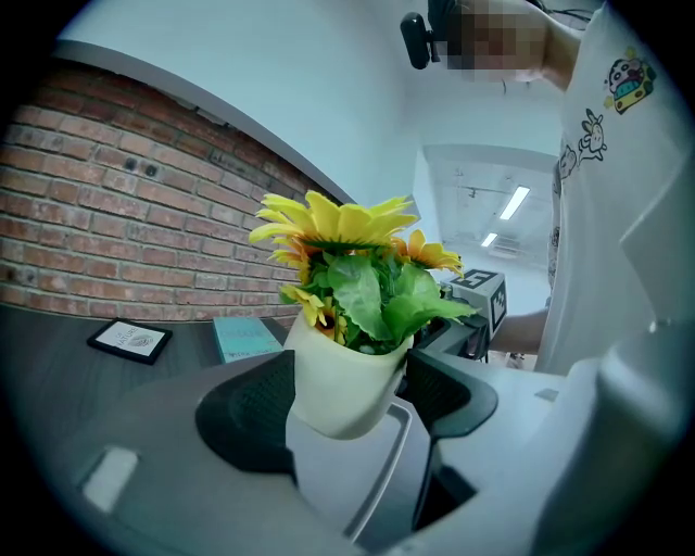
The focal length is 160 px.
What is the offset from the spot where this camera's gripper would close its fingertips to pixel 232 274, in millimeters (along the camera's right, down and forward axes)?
(-438, -58, 418)

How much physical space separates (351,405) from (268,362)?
0.161ft

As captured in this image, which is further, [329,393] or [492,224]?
[492,224]

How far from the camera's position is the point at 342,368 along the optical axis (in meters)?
0.07

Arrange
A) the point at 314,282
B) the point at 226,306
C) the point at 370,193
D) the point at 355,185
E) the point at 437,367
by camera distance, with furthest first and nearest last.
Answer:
the point at 370,193, the point at 355,185, the point at 226,306, the point at 314,282, the point at 437,367

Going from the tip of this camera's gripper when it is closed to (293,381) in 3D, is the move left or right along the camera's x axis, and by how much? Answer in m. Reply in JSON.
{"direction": "left", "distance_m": 0.039}

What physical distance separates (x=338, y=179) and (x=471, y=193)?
325.8 cm

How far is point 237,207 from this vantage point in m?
0.49

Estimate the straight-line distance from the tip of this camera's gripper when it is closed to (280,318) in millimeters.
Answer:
748

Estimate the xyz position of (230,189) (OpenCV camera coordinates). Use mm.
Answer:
(-407, -294, 449)

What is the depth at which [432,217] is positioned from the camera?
3.02m

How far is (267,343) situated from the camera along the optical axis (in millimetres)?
434

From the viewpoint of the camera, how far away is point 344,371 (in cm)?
7.2

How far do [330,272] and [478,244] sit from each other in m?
6.55

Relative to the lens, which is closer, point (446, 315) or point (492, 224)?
point (446, 315)

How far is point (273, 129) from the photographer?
38.4 cm

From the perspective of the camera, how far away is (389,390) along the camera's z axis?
82mm

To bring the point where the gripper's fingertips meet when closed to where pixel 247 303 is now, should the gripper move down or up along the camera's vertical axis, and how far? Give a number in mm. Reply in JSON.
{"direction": "down", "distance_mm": 60}

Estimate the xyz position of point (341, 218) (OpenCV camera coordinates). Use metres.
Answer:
(-0.004, -0.025, 0.070)

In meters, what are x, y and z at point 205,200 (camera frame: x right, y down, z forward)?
(-0.457, -0.239, 0.393)

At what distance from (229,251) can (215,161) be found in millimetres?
311

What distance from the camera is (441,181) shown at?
257.5 cm

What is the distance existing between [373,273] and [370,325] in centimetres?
2.6

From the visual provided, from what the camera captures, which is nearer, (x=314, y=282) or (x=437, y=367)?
(x=437, y=367)

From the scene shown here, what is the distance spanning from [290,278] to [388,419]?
0.67 meters

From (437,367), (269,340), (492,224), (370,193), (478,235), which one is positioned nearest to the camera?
(437,367)

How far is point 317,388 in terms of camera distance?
7.5 cm
